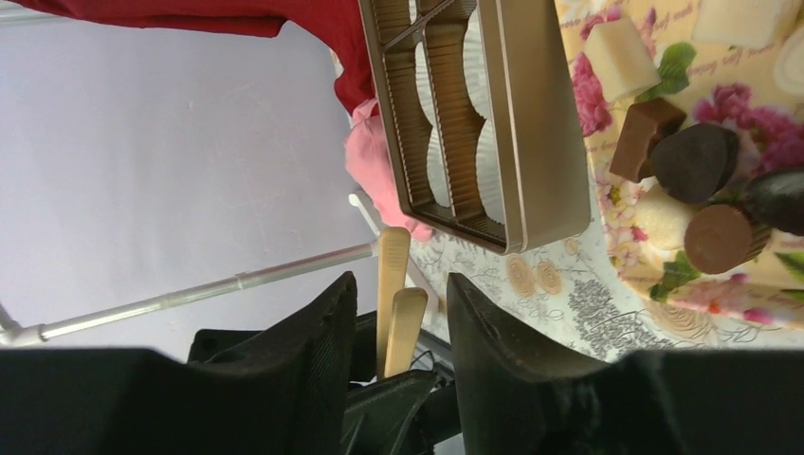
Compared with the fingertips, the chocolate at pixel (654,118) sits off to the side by 4.3 in right.
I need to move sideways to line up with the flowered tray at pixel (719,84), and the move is 5.0 in right.
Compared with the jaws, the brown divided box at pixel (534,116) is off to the right.
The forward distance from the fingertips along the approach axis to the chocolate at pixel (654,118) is 2.8 in.
